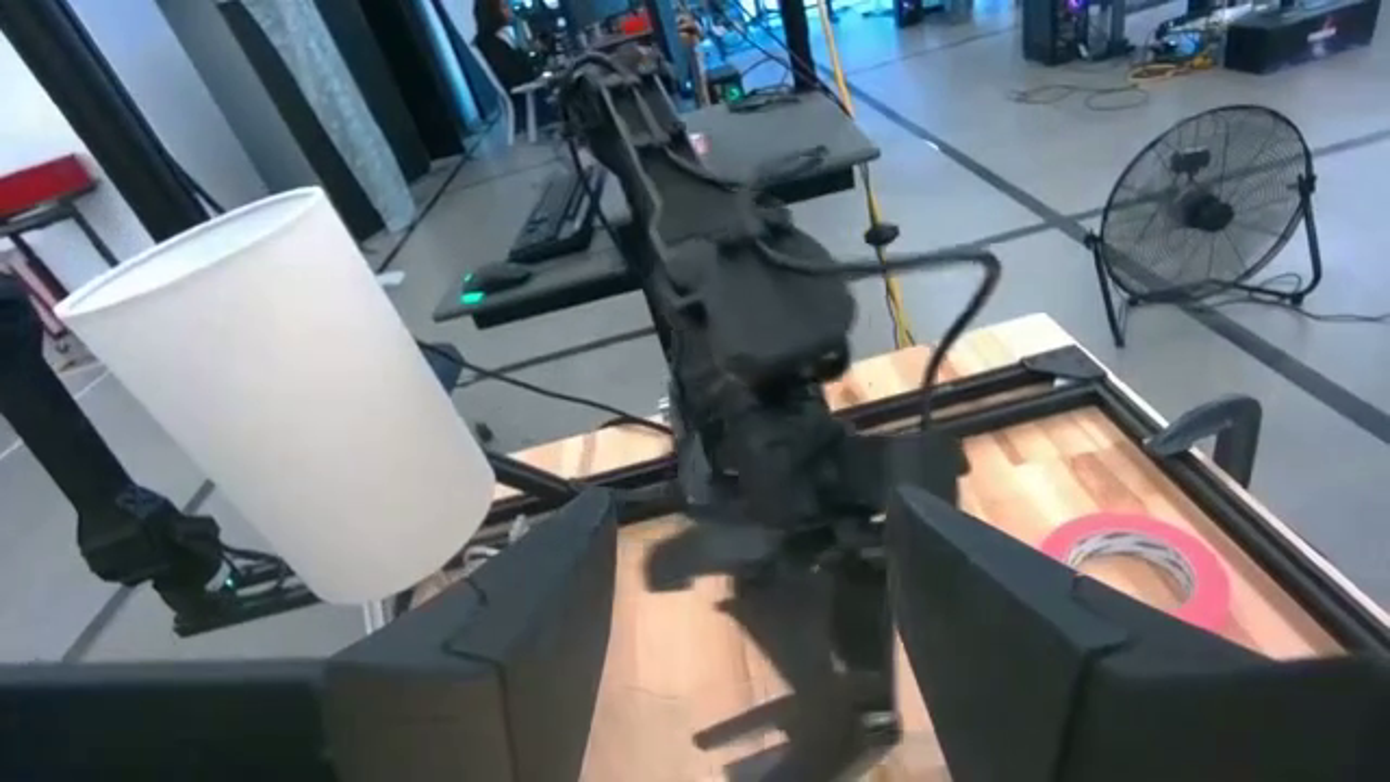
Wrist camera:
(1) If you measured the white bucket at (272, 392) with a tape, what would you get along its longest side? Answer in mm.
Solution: Estimated 281 millimetres.
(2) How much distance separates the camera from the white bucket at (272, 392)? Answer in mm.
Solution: Close to 402 millimetres.
